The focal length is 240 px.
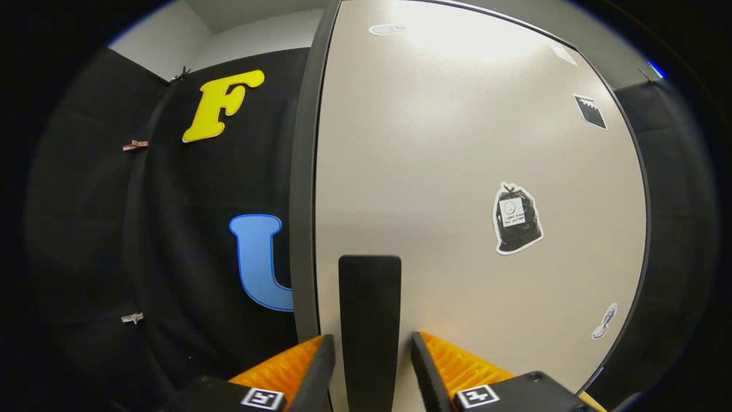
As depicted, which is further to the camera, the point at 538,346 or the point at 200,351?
the point at 200,351

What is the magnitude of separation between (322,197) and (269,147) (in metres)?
0.51

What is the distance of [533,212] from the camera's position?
0.15m

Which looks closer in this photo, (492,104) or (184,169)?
(492,104)

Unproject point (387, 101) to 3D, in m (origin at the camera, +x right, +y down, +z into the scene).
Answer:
(0.014, -0.086, 0.155)

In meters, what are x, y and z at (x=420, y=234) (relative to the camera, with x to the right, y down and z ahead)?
(0.034, 0.020, 0.146)

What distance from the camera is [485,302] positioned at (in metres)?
0.14

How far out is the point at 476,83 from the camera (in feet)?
0.52

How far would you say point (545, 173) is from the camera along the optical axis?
0.15 meters

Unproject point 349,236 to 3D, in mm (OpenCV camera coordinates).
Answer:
(-10, 21, 145)

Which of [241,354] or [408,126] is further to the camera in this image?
[241,354]

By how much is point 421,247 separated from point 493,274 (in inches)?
2.34

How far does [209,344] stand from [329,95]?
83.9cm

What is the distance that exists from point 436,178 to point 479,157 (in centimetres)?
3.8

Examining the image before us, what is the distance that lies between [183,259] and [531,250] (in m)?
0.77

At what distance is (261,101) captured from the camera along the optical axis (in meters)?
0.58

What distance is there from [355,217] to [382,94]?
0.10m

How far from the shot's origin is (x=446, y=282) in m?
0.14

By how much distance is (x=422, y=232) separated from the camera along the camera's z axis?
14.6 centimetres

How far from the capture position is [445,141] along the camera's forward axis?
152mm

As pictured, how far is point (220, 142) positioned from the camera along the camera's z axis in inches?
22.33
